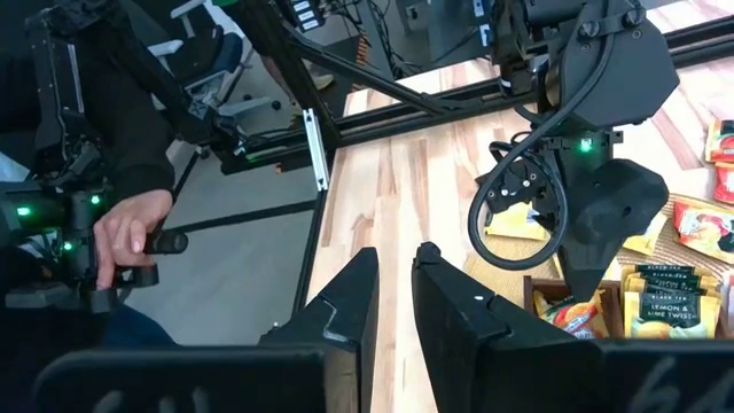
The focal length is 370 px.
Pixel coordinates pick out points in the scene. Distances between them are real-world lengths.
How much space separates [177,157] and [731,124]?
3.121 metres

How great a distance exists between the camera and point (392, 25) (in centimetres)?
261.2

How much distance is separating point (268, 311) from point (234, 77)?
2.456 metres

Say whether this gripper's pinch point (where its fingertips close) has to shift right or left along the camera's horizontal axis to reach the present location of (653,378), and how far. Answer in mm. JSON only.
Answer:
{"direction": "right", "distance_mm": 17}

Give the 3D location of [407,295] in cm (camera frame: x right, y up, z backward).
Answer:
(5.8, -12.2, -50.2)

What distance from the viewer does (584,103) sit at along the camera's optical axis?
23.4 centimetres

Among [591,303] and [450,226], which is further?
[450,226]

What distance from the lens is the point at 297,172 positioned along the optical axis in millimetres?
2225

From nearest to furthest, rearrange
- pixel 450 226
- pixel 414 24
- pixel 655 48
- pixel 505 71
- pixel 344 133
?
pixel 655 48, pixel 450 226, pixel 505 71, pixel 344 133, pixel 414 24

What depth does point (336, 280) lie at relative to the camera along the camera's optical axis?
82mm

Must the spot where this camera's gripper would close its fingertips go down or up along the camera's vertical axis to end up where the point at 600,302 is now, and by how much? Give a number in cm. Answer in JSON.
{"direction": "down", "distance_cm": 8.3}

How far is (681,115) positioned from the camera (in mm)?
520

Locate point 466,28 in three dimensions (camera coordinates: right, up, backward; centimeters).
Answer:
(54.8, 95.1, -200.4)

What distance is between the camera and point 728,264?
387mm

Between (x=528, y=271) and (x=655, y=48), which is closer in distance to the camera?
(x=655, y=48)

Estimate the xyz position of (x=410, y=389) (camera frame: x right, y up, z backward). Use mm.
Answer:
(52, -212, -426)

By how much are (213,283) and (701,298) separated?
191.4cm

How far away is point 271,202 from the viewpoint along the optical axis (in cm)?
213.5

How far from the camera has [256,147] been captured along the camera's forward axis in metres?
0.848

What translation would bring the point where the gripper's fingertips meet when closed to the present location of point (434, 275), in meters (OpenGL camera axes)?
(0.005, 0.002, 0.025)

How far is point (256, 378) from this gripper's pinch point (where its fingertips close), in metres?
0.077

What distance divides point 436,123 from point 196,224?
6.477 feet

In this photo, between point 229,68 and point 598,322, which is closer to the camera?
point 598,322

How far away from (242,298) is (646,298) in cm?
167.3

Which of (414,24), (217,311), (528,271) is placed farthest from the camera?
(414,24)

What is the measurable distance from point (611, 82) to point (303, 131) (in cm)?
65.1

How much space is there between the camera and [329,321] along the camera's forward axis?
0.064 meters
